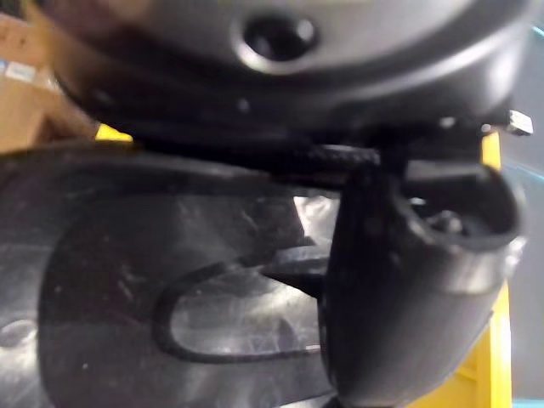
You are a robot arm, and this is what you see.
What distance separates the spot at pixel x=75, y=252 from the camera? 2.8 inches
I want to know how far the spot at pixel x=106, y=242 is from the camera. 2.8 inches
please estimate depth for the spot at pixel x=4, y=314 2.6 inches
